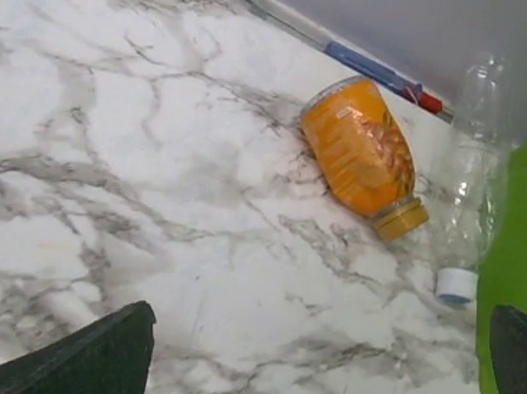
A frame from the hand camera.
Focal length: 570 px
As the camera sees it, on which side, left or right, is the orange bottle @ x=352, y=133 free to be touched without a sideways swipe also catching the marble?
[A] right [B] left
A
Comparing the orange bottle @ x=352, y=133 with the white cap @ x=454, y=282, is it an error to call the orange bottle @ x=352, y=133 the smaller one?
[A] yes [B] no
A
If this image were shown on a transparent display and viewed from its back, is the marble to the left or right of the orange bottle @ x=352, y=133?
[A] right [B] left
A
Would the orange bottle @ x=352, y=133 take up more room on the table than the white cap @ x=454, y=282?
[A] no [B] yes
B
